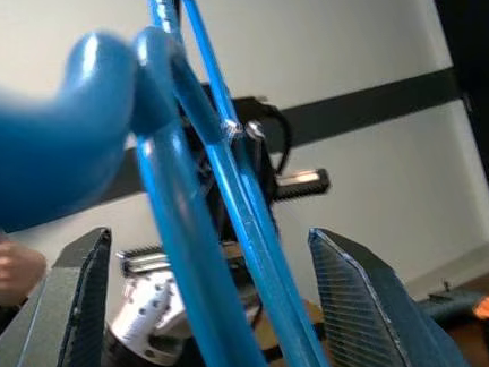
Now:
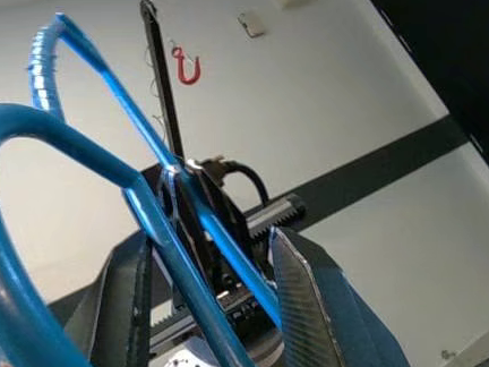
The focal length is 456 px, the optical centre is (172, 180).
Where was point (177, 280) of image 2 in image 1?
moved
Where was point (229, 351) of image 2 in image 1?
moved
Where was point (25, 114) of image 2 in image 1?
moved
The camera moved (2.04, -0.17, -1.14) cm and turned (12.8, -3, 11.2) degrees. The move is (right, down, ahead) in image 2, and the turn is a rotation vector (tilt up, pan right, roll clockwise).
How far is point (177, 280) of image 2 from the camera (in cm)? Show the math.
Same point in image 1: it moved, so can't triangulate
Depth by eye ≈ 10.9 cm
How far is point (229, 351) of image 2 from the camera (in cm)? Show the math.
Same point in image 1: it moved, so can't triangulate
Depth by eye ≈ 10.4 cm
